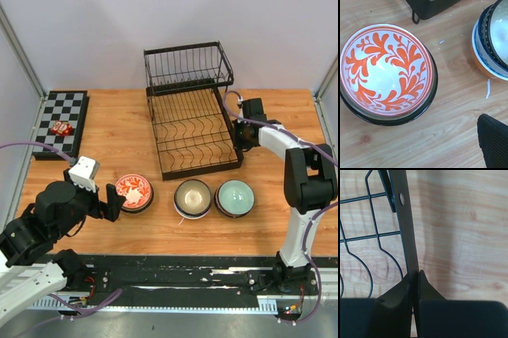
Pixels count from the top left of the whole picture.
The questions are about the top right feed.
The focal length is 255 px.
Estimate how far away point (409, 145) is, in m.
0.366
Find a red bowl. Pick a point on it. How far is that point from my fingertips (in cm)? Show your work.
Where the fingertips would meet: at (400, 117), depth ≈ 14.9 cm
Red bowl: at (386, 73), depth ≈ 34.9 cm
Ahead = object depth − fingertip depth = 34.9 − 14.9 = 20.0 cm
Right of the fingertips ≈ -2.0 cm
Down from the fingertips ≈ -3.5 cm
Total distance = √(ahead² + right² + down²) = √(20.0² + (-2.0)² + (-3.5)²) = 20.4 cm
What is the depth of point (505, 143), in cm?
10.8
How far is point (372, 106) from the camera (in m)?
0.305
